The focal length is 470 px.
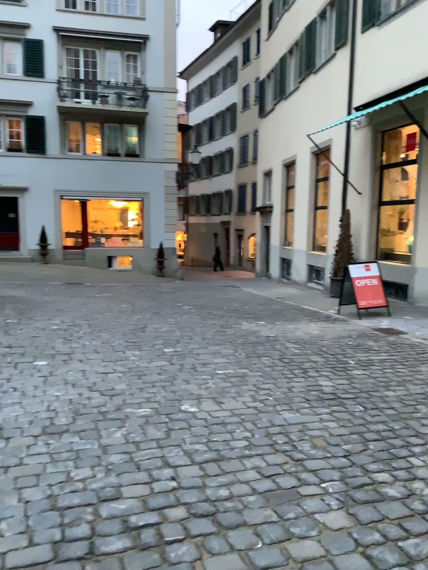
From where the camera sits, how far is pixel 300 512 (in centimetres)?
222

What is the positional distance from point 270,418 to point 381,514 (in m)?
1.20

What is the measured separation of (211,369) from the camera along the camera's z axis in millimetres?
4527

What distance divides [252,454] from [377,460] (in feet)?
2.39

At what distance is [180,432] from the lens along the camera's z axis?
307 cm

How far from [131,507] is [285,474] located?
856 millimetres

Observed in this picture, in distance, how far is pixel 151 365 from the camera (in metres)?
4.57

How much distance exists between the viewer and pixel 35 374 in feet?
13.4

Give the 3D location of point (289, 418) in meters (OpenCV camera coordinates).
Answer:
(0.55, 1.00, 3.37)

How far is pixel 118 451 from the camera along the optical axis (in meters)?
2.74

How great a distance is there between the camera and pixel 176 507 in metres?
2.20

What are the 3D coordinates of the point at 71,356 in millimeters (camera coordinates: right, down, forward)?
(-1408, 771, 4707)

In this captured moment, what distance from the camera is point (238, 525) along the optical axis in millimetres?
2098

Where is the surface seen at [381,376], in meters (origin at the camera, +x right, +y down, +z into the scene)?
(1.59, 0.92, 4.48)

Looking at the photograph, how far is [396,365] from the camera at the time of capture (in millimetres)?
4859

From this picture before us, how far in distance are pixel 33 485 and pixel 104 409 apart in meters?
1.06
